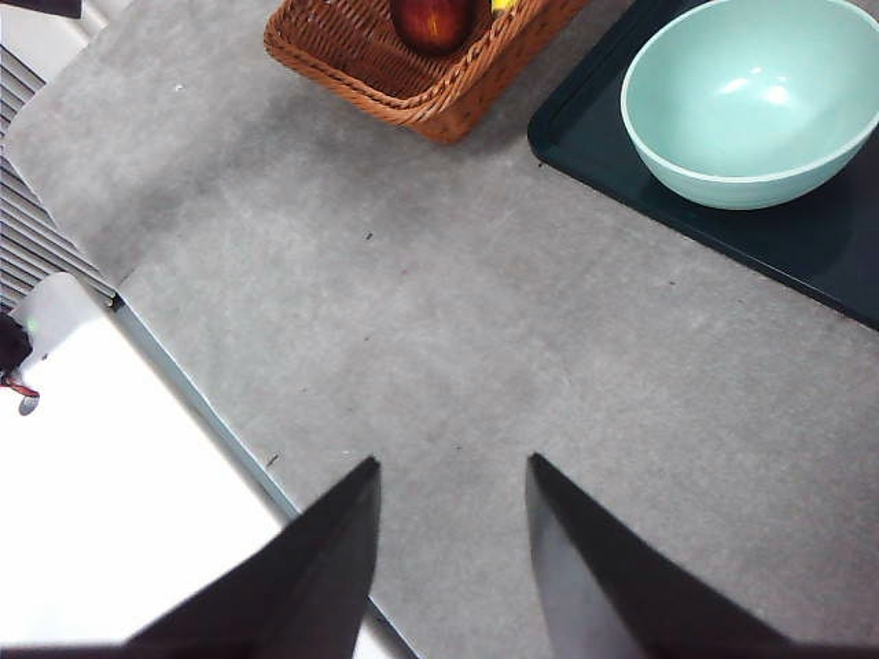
Q: is the teal bowl near 749,99 on the gripper's right side
A: yes
Q: Is the dark tray near 813,243 less than 60 cm from where the fingers end?
A: yes
Q: How much further along its pointing direction must the tool tip go to reach the level of the teal bowl near 749,99?
A: Around 27.5 cm to go.
